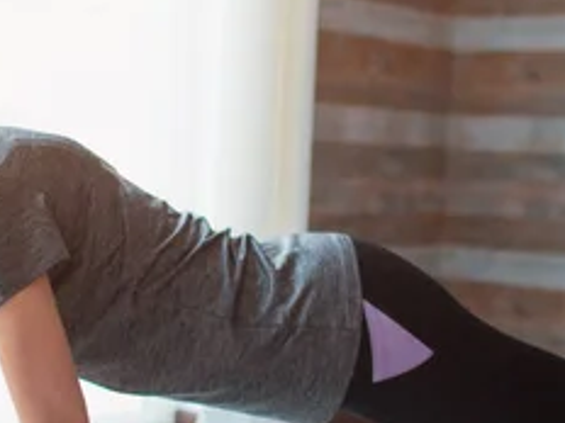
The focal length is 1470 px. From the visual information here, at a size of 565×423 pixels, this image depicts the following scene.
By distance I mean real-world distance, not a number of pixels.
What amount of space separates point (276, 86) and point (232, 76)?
0.10 metres

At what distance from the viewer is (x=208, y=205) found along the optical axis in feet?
11.0

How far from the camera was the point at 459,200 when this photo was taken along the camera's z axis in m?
4.10

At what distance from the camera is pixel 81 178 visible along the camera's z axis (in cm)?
196

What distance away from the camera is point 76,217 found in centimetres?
195

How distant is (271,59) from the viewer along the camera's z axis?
3370mm

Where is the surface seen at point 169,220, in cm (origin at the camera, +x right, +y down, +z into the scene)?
(-16, 1, 206)

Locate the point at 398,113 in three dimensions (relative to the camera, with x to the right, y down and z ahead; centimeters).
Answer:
(31, -26, 392)

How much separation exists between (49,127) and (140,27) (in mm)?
356

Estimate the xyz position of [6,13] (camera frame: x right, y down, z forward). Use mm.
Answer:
(-581, -417, 3134)

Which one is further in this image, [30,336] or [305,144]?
[305,144]

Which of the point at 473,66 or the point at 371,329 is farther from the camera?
the point at 473,66

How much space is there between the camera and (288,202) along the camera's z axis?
134 inches

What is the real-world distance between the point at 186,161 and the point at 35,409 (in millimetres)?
1639

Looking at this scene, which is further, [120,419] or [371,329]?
[120,419]

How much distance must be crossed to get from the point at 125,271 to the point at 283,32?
1.51m

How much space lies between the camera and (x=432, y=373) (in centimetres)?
202

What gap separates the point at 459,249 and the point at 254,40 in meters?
1.05

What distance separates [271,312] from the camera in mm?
2007

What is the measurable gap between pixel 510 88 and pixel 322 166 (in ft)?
2.14

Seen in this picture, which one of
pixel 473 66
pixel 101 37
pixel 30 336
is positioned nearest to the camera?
pixel 30 336

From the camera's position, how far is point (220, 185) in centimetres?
334

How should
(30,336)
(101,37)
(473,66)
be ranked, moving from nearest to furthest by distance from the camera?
(30,336), (101,37), (473,66)
